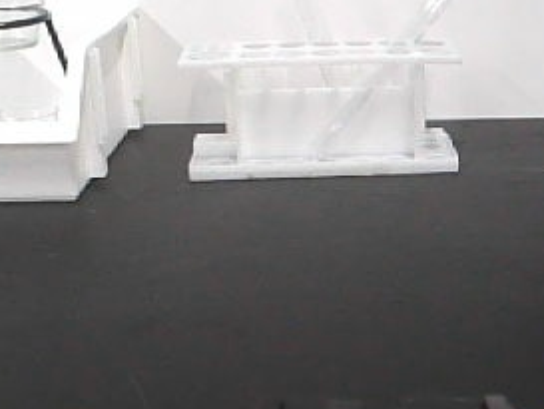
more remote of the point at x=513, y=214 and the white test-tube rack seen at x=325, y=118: the white test-tube rack seen at x=325, y=118
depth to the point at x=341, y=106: 80.4 centimetres
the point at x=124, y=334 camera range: 55.8 centimetres
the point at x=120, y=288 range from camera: 61.8 centimetres
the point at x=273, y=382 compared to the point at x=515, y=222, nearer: the point at x=273, y=382
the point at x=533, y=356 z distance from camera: 50.4 centimetres
